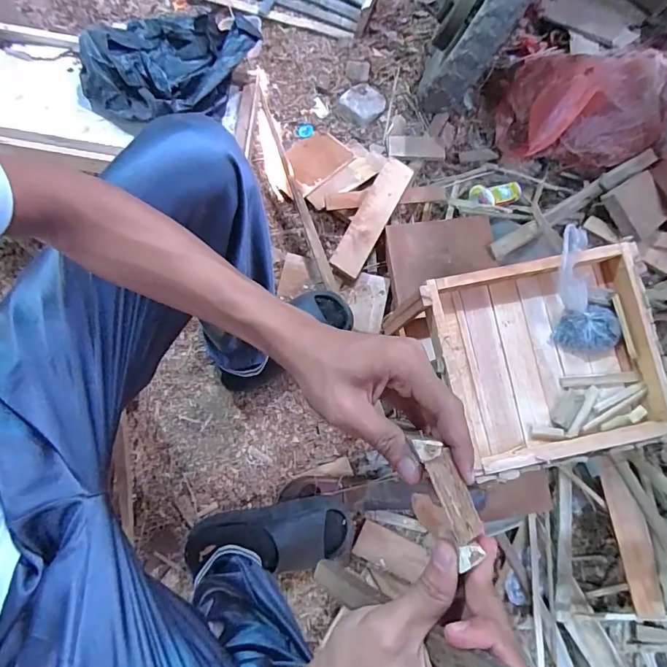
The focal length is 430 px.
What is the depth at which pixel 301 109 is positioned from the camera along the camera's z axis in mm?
939

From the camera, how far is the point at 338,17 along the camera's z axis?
989mm

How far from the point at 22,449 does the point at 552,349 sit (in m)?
0.577

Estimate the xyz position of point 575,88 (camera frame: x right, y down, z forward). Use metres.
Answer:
(0.446, -0.451, 0.796)

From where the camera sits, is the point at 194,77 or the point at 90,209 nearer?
the point at 90,209

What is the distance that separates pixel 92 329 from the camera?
421mm

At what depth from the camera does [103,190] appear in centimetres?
32.4

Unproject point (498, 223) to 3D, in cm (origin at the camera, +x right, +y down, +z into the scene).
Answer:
(33.0, -22.0, 86.4)

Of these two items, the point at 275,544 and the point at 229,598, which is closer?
the point at 229,598

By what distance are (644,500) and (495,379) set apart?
469 mm

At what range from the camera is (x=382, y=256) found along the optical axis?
860 mm

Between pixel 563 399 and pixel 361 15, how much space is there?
2.952 feet

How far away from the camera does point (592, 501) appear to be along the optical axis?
30.47 inches

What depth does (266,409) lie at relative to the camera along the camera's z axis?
783 mm

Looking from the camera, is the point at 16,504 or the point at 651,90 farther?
the point at 651,90

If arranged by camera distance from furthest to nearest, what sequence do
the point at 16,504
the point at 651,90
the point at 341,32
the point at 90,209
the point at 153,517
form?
the point at 341,32 > the point at 651,90 > the point at 153,517 > the point at 16,504 > the point at 90,209

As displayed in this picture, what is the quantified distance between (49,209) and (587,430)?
58.4 cm

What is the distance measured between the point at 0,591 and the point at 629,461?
2.932 feet

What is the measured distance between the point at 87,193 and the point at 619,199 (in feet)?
2.902

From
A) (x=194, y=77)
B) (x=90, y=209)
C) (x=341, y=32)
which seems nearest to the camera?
(x=90, y=209)

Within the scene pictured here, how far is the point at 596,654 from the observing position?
2.349ft

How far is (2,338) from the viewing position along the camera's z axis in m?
0.392

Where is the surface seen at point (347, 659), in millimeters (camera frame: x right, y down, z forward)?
(8, 172, 229)
